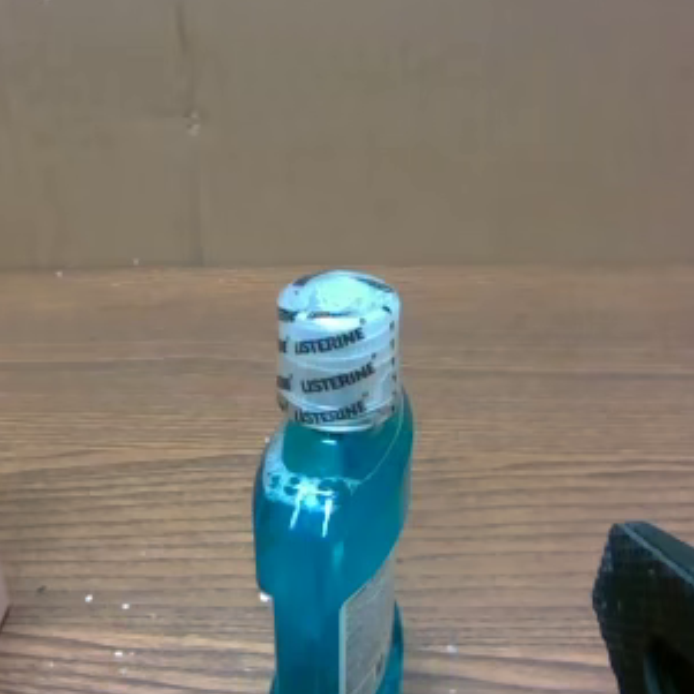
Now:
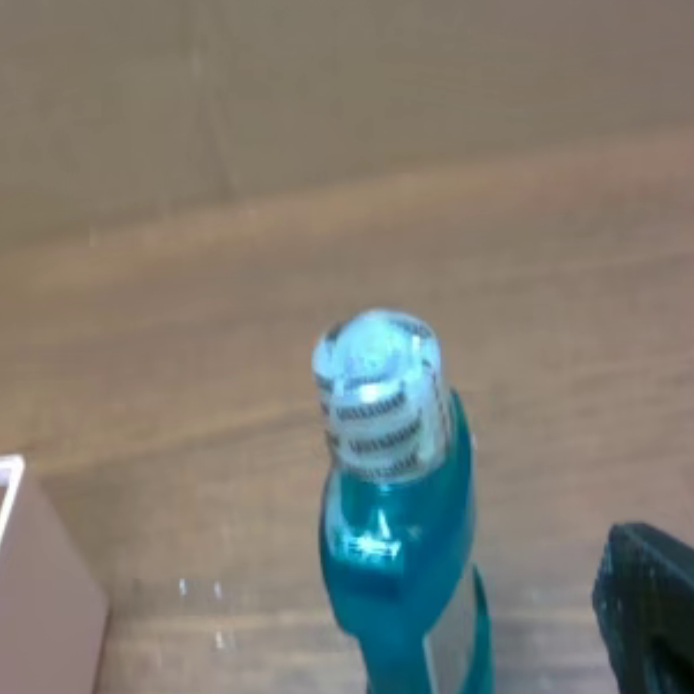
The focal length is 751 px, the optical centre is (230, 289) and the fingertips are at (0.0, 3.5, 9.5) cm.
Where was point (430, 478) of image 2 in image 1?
[372, 434]
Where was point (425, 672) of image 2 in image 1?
[336, 660]
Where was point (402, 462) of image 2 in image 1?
[348, 408]
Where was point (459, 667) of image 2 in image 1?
[372, 675]
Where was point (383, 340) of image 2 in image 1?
[349, 288]
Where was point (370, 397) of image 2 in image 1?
[329, 330]
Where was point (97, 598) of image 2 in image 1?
[0, 590]
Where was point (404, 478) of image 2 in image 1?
[348, 426]
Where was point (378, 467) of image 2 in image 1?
[324, 411]
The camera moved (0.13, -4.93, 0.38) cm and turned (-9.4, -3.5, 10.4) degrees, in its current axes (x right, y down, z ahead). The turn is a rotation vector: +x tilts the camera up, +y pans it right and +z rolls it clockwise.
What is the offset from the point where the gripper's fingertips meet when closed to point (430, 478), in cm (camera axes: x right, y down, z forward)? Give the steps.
In image 1: (372, 434)
Lens distortion: small
Corrected for the turn = (372, 434) rotated by (9.4, 3.5, -10.4) degrees = (430, 279)
Shift in y = 279 − 478 = -199 px
Pixels from centre = 279 − 289 = -10 px
Depth = (focal length × move down − pixels from centre × move ahead) ÷ shift = (751 × (-4.93) − (-10) × 0.38) ÷ (-199) = (-3702.43 − (-3.8)) ÷ (-199) = -3698.63 ÷ (-199) = 18.6 cm
Right of the camera = (x − centre x) × depth ÷ focal length = (430 − 230) × 18.6 ÷ 751 = 5.0 cm
Down from the camera = (y − centre y) × depth ÷ focal length = (478 − 289) × 18.6 ÷ 751 = 4.7 cm
From the fingertips = (right, down, depth) − fingertips = (5.0, 4.7, 18.6) − (0.0, 3.5, 9.5) = (5.0, 1.2, 9.1) cm
Between the fingers? no
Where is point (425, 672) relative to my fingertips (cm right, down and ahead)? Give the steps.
In image 1: (336, 660)
Lens distortion: small
Corrected for the turn = (336, 660) rotated by (9.4, 3.5, -10.4) degrees = (427, 494)
Shift in y = 494 − 672 = -178 px
Pixels from centre = 494 − 289 = 205 px
Depth = (focal length × move down − pixels from centre × move ahead) ÷ shift = (751 × (-4.93) − 205 × 0.38) ÷ (-178) = (-3702.43 − 77.9) ÷ (-178) = -3780.33 ÷ (-178) = 21.2 cm
Right of the camera = (x − centre x) × depth ÷ focal length = (425 − 230) × 21.2 ÷ 751 = 5.5 cm
Down from the camera = (y − centre y) × depth ÷ focal length = (672 − 289) × 21.2 ÷ 751 = 10.8 cm
From the fingertips = (right, down, depth) − fingertips = (5.5, 10.8, 21.2) − (0.0, 3.5, 9.5) = (5.5, 7.3, 11.7) cm
Between the fingers? no
